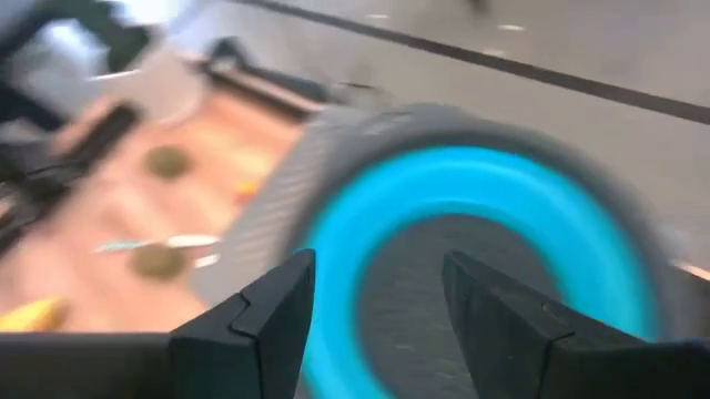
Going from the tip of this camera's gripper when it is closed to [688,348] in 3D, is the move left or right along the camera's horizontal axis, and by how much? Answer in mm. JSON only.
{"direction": "right", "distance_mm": 25}

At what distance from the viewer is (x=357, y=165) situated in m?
0.234

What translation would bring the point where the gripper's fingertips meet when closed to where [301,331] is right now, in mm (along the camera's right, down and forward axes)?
(-23, 14, -21)

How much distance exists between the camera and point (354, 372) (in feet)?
0.686

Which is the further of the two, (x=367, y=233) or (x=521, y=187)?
(x=367, y=233)

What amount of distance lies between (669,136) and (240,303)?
5.409 ft

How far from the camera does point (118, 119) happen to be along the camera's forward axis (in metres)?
0.726

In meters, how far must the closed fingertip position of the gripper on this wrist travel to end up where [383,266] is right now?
0.129

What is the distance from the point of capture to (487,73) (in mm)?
1591

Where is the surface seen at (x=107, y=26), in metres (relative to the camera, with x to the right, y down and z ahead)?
(-0.369, -0.264, 0.535)

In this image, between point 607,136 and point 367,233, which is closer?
point 367,233

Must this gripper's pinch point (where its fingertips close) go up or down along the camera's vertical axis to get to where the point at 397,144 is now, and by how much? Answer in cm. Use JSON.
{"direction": "up", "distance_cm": 5.5}

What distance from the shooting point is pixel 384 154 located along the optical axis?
9.17 inches

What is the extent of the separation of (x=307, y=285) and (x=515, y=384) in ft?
0.166

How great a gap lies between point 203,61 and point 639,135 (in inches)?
56.71

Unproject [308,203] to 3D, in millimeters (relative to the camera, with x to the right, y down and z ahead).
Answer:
(-28, 1, 230)

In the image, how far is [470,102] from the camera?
1546 mm

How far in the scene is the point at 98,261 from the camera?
579mm

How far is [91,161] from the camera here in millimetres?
698

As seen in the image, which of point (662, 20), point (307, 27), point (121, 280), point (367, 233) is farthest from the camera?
point (307, 27)

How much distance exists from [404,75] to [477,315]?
1777mm

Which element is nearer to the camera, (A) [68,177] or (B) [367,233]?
(B) [367,233]

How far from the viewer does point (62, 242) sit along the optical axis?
625mm

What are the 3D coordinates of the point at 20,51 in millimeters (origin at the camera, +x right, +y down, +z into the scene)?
(-760, -344, 817)

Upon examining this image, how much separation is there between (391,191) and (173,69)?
538 millimetres

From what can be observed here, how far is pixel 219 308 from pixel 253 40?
2.458 m

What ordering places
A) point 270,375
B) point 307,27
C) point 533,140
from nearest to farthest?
1. point 270,375
2. point 533,140
3. point 307,27
